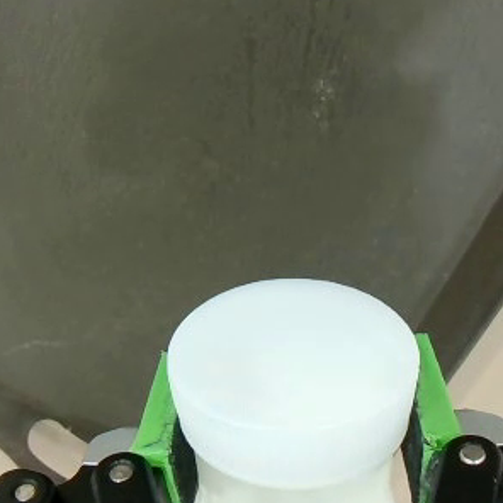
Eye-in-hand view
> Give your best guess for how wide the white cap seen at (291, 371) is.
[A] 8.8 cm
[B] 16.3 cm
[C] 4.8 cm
[C] 4.8 cm
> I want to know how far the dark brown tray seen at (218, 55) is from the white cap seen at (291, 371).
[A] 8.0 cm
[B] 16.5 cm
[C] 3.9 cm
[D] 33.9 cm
[B] 16.5 cm
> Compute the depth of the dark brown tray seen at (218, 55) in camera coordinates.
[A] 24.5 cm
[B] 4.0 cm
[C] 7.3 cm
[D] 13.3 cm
[A] 24.5 cm
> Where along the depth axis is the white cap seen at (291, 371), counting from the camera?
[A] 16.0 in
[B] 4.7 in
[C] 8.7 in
[B] 4.7 in
